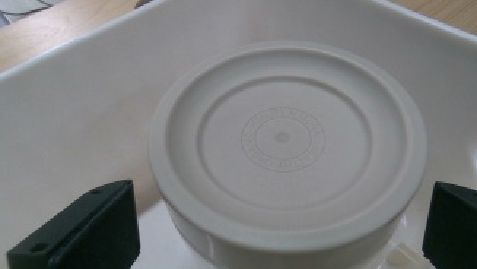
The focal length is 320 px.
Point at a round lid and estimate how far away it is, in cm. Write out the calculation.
Pixel: (289, 148)
Endpoints: (150, 146), (426, 146)
Size in the image = 426 - 150 = 276 px
True size ≈ 7.5 cm
Distance from the camera = focal length * true size / size in the image = 320 * 7.5 / 276 = 8.7 cm
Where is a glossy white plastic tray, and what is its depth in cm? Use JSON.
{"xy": [45, 126], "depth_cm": 12.7}
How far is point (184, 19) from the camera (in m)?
0.144
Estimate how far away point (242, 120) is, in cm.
10.0
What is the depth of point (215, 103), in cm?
10.3
